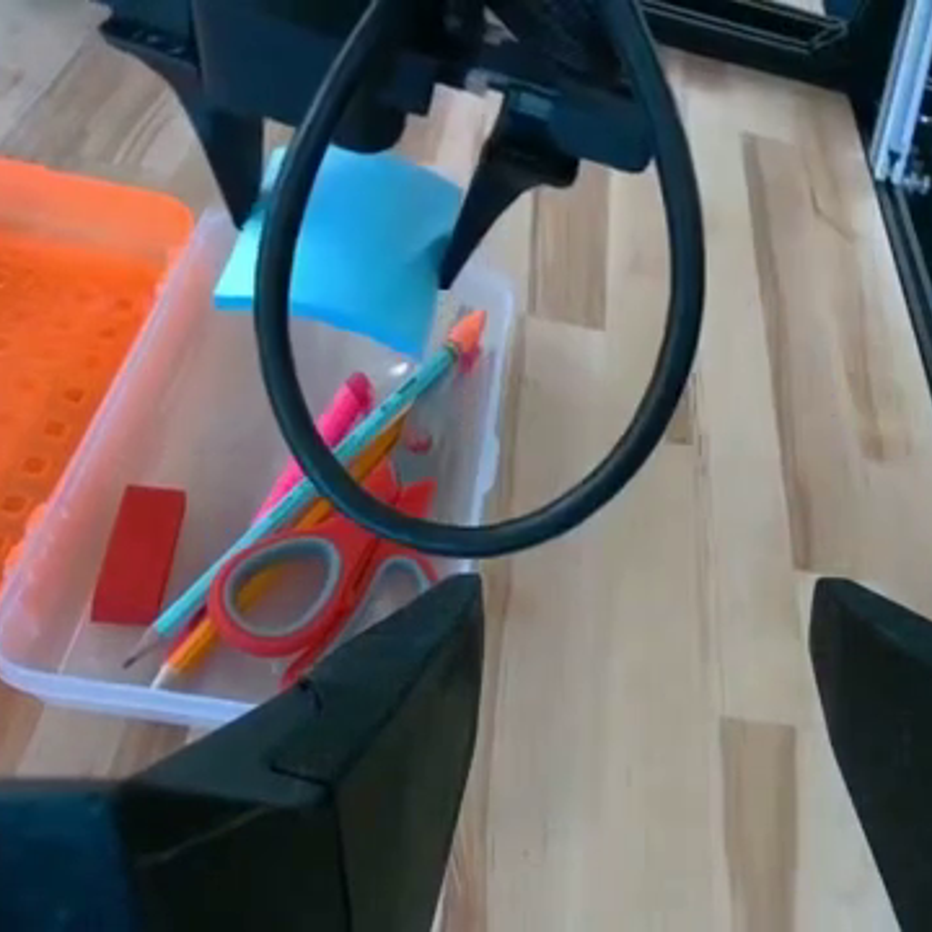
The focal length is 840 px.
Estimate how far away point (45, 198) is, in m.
0.35
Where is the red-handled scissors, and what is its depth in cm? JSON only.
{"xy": [361, 560], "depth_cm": 29.4}
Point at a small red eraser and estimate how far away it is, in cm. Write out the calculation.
Pixel: (143, 544)
Edge pixels: (122, 621), (156, 488)
Apparent size = √((156 - 122)² + (621 - 488)²) = 137 px
Actual size ≈ 4.9 cm
Depth = focal length · actual size / apparent size = 840 · 4.9 / 137 = 30.0 cm
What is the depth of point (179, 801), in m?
0.04
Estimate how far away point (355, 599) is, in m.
0.29
